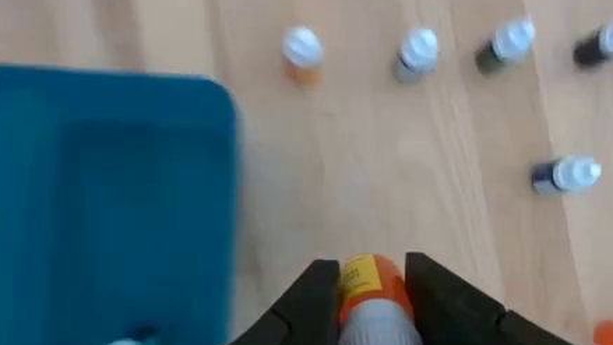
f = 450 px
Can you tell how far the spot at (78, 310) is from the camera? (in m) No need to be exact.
0.26
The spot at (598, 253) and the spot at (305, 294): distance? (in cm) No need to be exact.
26
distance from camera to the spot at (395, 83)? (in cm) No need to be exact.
28
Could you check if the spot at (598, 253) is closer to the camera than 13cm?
No
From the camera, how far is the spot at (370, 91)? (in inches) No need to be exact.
11
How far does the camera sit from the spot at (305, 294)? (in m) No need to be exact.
0.08
